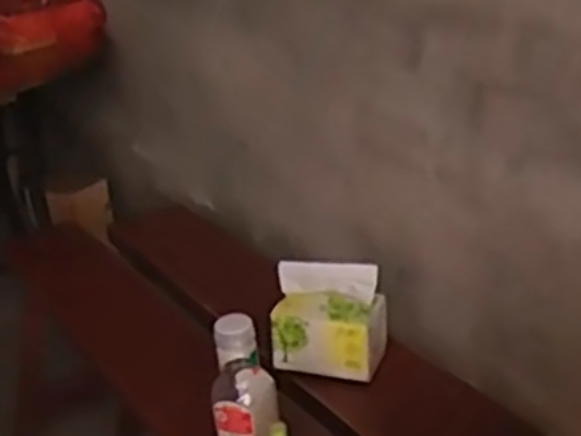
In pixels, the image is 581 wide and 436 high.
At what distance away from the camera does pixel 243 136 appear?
1604mm

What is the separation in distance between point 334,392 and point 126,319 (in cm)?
57.3

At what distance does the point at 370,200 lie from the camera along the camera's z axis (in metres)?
1.375

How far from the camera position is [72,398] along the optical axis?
1.550 m

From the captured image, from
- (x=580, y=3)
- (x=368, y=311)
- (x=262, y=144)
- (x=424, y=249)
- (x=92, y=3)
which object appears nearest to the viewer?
(x=580, y=3)

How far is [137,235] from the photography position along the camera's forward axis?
1460mm

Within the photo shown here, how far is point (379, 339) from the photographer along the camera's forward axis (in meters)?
1.099

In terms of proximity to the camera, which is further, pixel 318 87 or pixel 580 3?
pixel 318 87

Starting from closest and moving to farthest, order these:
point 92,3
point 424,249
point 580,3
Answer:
point 580,3 < point 424,249 < point 92,3

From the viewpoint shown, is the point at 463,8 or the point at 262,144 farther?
the point at 262,144

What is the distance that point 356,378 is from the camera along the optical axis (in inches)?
42.11

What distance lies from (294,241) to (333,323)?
57.0cm

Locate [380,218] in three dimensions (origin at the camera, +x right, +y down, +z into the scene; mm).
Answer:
(143, 1, 1354)

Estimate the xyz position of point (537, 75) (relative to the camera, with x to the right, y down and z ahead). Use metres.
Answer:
(0.287, -0.166, 1.001)

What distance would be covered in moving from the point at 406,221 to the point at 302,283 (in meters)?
0.275

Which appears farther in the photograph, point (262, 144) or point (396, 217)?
point (262, 144)

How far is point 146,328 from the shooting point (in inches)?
61.96

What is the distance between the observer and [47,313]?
141.6 centimetres

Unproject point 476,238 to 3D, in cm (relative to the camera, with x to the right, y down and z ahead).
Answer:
(25.5, 2.8, 117.8)

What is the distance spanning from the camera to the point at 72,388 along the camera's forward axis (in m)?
1.538

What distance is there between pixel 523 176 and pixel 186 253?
2.261 feet

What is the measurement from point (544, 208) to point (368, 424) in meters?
0.343

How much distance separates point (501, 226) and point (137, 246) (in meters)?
0.650
